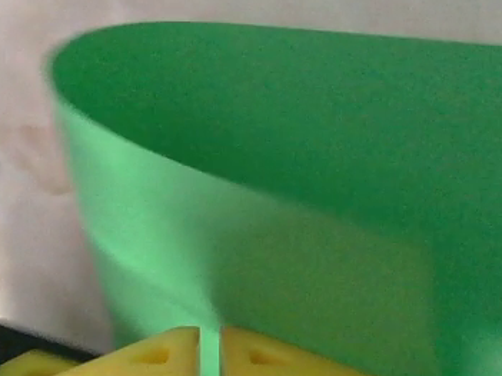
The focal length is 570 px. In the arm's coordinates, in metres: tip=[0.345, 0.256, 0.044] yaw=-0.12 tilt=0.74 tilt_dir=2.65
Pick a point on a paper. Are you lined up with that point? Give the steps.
Paper: pixel (322, 166)
Spot straight below the gripper: (318, 281)
Error right in the image ≈ 0.005 m
Error up in the image ≈ 0.028 m
Image right, in the arm's axes = (cos(yaw), sin(yaw)) = (cos(-0.12), sin(-0.12)) = (0.993, -0.120)
Image up, in the arm's axes = (-sin(yaw), cos(yaw)) = (0.120, 0.993)
Move = error right × image right + error up × image up = 0.005 × (0.993, -0.120) + 0.028 × (0.120, 0.993) = (0.008, 0.027) m
Goal = tip + move = (0.345, 0.256) + (0.008, 0.027) = (0.353, 0.283) m
Length of the move = √(0.008² + 0.027²) = 0.028 m
Lined up (within 0.02 m)? 0.028 ≥ 0.02, so no
